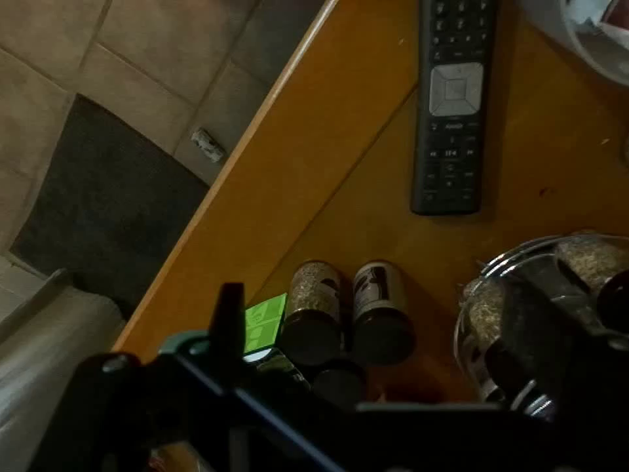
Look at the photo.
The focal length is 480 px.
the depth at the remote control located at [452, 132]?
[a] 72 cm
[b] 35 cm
b
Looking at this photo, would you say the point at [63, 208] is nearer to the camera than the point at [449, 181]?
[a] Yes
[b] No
b
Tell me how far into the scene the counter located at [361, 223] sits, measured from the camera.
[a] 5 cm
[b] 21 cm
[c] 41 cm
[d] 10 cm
c
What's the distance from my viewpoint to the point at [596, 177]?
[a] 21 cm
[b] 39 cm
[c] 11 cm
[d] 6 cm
b
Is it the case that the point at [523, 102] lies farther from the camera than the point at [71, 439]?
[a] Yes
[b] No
a
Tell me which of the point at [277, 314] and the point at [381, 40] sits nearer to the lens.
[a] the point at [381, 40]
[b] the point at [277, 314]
a
